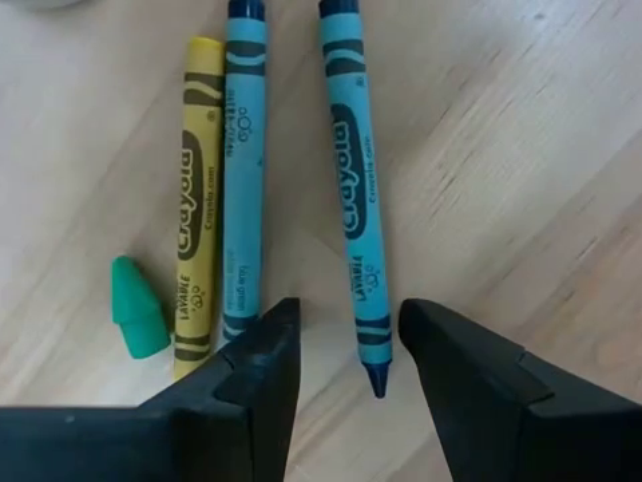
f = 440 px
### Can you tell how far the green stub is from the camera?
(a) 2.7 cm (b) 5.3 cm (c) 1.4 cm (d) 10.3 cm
d

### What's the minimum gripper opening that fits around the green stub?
1.1 cm

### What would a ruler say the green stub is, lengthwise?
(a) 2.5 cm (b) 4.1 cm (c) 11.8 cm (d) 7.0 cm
a

